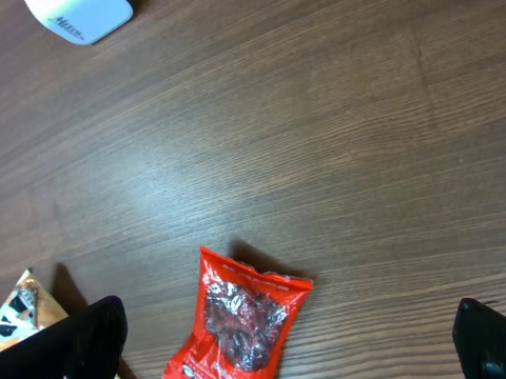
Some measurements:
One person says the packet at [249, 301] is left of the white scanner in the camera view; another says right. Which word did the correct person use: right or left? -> right
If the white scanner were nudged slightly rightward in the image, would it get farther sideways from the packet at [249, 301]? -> no
